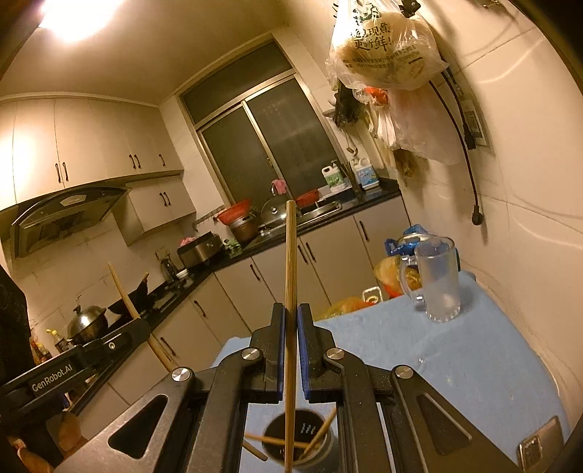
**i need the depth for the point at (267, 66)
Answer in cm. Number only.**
156.0

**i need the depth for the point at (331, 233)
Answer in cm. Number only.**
137.2

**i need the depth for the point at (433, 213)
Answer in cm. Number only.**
80.4

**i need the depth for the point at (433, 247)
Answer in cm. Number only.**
34.3

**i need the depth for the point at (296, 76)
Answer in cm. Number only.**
155.2

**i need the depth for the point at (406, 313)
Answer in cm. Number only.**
42.6

